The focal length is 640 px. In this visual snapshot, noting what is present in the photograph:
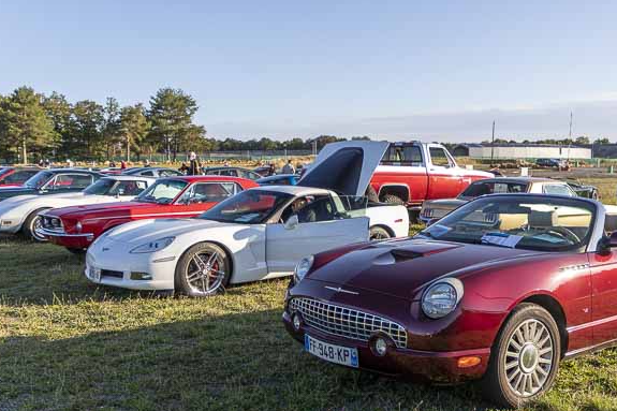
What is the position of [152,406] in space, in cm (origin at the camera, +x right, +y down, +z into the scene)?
(-101, 131, 426)

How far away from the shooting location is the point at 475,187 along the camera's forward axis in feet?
41.0

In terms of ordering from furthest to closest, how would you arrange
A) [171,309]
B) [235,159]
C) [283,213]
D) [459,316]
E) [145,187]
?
[235,159], [145,187], [283,213], [171,309], [459,316]

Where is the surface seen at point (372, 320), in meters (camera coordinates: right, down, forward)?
(0.41, 0.72, 4.03)

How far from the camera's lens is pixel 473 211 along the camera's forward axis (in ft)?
18.5

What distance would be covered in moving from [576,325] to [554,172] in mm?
60882

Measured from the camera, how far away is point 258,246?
26.4 ft

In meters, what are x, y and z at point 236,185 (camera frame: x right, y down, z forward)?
(-1.29, -0.37, 11.69)

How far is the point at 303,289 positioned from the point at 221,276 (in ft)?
11.1

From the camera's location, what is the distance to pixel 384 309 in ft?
13.1

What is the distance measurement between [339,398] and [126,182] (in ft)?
33.7

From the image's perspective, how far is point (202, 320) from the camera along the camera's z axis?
21.5 feet

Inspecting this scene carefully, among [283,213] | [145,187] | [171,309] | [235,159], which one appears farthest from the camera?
[235,159]

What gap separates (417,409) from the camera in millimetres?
4092

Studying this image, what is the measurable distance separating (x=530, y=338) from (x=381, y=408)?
1079mm

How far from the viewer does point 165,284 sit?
7426 millimetres

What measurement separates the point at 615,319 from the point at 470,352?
158cm

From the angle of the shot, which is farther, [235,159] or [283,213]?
[235,159]

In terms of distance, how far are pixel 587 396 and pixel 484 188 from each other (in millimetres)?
8389

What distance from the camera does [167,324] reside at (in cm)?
640

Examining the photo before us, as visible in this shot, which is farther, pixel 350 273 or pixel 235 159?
pixel 235 159

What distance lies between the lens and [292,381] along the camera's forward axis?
4.68m
